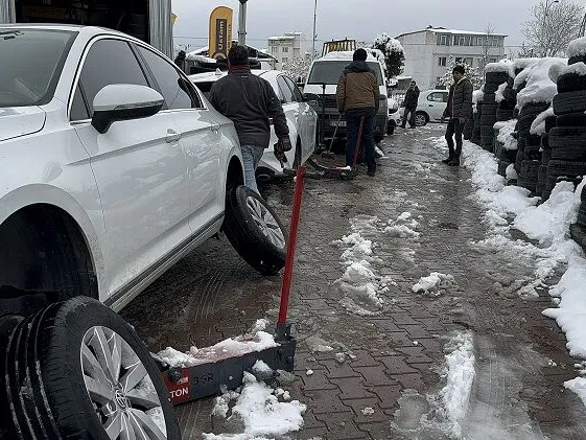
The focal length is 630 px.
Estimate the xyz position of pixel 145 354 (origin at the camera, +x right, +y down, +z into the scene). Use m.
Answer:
(-0.59, 0.54, 2.56)

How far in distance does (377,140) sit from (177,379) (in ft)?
37.6

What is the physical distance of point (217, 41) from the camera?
57.6 feet

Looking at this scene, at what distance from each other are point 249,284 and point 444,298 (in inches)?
60.6

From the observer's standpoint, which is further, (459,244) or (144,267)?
(459,244)

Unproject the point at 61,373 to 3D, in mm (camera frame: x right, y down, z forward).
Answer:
(-723, 479, 1981)

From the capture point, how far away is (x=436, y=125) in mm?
27277

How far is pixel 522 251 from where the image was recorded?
616 cm

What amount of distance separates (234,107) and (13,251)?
3672 millimetres

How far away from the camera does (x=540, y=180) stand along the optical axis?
7923 mm

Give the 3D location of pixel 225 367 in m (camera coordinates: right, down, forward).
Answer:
(-0.35, 0.76, 3.28)

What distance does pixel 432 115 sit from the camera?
94.2 ft

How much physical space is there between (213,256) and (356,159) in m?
5.27

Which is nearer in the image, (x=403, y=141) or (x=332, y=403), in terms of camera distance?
(x=332, y=403)

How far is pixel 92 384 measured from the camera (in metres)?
2.14

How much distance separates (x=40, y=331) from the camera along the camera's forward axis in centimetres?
209

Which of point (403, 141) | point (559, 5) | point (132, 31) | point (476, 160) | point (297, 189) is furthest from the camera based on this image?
point (559, 5)

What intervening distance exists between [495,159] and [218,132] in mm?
8186

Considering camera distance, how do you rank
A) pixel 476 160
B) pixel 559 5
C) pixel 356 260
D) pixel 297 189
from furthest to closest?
pixel 559 5
pixel 476 160
pixel 356 260
pixel 297 189

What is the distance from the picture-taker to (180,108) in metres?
4.33

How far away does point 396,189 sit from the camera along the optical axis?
9569 millimetres

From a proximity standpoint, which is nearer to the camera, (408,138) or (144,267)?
(144,267)

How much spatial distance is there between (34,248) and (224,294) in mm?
2340
